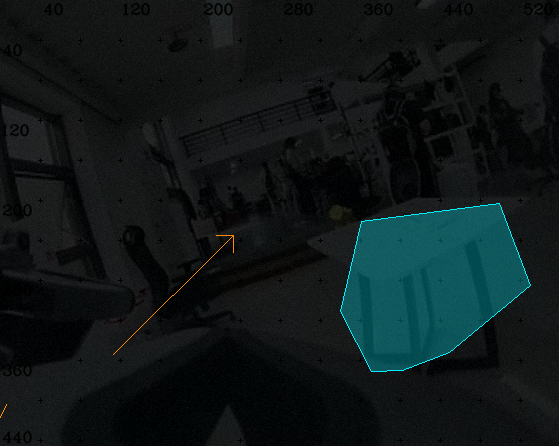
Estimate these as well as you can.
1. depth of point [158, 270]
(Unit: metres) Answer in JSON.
{"answer_m": 1.88}
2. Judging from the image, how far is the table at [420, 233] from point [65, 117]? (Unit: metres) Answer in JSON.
{"answer_m": 3.20}
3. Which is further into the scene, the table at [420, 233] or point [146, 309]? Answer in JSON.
{"answer": "point [146, 309]"}
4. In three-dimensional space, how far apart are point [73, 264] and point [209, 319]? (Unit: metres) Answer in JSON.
{"answer_m": 1.42}
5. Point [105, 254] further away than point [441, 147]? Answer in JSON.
{"answer": false}
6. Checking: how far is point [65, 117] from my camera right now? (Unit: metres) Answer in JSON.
{"answer_m": 2.07}
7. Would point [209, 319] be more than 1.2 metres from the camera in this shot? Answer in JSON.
{"answer": true}
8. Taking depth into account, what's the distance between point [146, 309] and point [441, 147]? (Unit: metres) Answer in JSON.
{"answer_m": 4.74}
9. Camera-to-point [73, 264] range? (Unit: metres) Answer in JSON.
{"answer_m": 2.04}
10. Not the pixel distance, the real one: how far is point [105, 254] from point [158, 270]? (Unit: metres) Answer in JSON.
{"answer_m": 0.93}
